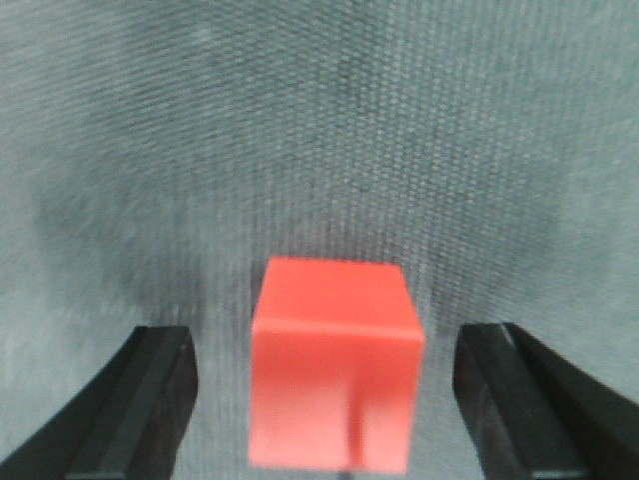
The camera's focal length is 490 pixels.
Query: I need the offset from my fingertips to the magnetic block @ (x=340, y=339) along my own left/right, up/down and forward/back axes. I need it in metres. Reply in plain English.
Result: To land the fingertips on the magnetic block @ (x=340, y=339), translate the gripper 0.004 m right, 0.014 m up and 0.018 m back.
